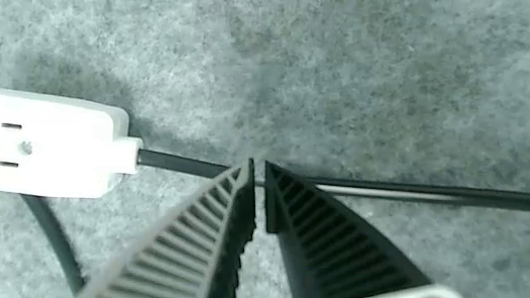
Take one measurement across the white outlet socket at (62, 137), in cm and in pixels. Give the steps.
Actual span ~ 3.1 cm
Edge pixels: (56, 196), (67, 98)
Span in pixels = sqrt((67 - 56)**2 + (196 - 98)**2) = 99 px
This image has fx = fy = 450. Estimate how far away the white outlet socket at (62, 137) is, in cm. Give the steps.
Distance from the camera = focal length * actual span / span in pixels = 450 * 3.1 / 99 = 14.1 cm
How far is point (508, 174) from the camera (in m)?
0.132
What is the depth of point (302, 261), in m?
0.092
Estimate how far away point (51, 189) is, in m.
0.143
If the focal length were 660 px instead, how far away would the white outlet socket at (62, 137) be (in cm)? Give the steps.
Distance from the camera = focal length * actual span / span in pixels = 660 * 3.1 / 99 = 20.7 cm
